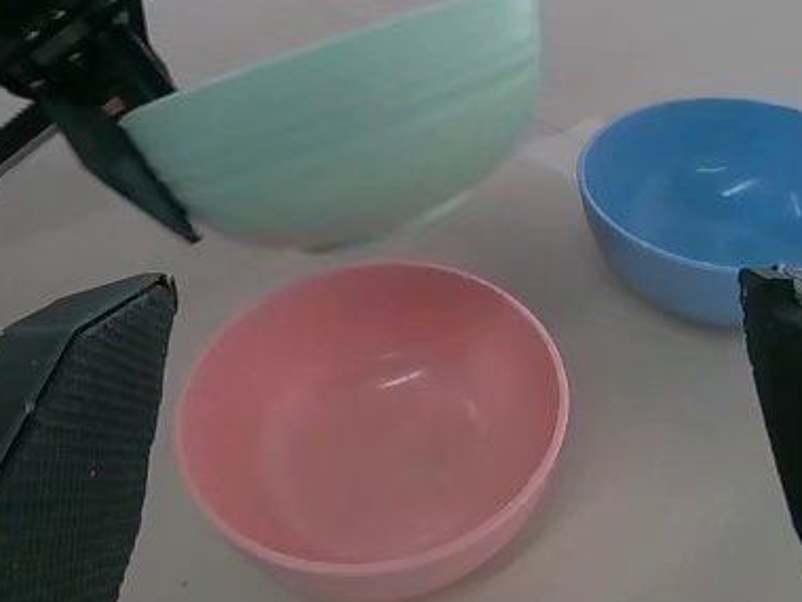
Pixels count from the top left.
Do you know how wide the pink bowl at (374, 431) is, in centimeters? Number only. 13.0
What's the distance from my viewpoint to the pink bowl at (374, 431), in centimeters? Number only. 31.3
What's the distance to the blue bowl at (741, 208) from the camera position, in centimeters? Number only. 39.7
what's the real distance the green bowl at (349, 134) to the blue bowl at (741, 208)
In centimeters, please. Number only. 24.7
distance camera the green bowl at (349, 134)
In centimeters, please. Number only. 23.1
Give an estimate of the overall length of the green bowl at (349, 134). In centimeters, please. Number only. 11.5
